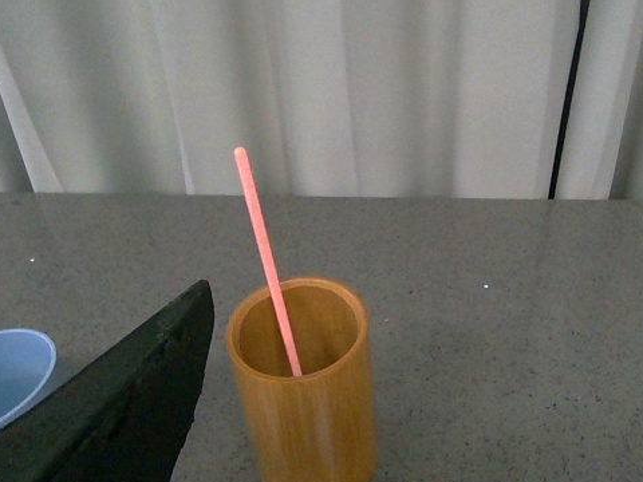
Horizontally speaking, is the blue cup located at (x=0, y=370) right of the tool tip?
Answer:
No
Tell me the distance from the viewpoint to the blue cup located at (x=0, y=370). Round it. Reply in plain English.
Answer:
The image puts the blue cup located at (x=0, y=370) at a depth of 33 cm.
From the hand camera, give the blue cup located at (x=0, y=370)'s vertical offset from the gripper centerline. Round it. Reply in plain English.
Answer:
Relative to where the jaws point in the wrist view, the blue cup located at (x=0, y=370) is 20 cm down.
